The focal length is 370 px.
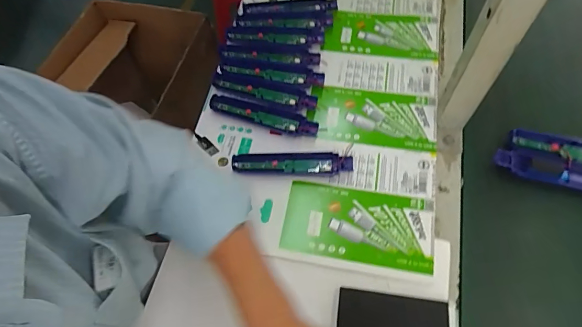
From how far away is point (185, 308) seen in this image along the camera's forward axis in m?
0.49

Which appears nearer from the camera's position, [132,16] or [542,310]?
[542,310]

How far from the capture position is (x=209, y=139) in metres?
0.57

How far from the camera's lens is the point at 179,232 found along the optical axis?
44.9 centimetres

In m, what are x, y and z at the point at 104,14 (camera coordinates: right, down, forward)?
(-0.570, -0.455, 1.124)

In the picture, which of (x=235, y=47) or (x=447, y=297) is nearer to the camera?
(x=447, y=297)

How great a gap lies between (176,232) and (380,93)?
1.235 feet

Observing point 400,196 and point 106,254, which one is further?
point 400,196

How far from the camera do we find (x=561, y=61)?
774mm

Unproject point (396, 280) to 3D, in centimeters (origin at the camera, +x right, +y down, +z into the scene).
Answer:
(13.3, 14.8, 46.6)

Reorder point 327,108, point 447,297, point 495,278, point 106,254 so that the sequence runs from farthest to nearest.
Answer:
point 495,278 → point 327,108 → point 447,297 → point 106,254

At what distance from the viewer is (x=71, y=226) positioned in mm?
319

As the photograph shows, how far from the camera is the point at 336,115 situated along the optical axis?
584 millimetres

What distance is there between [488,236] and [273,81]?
0.63 meters

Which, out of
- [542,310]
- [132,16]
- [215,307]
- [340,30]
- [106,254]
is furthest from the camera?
[132,16]

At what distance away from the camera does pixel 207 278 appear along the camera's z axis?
50.0cm

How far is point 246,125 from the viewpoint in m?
0.58

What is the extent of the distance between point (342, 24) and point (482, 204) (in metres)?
0.54

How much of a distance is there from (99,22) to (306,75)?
2.884 feet

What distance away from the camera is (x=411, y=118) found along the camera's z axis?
0.57m

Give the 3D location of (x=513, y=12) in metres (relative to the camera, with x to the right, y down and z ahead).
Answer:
(0.226, -0.154, 0.375)

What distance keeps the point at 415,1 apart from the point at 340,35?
16.4 centimetres
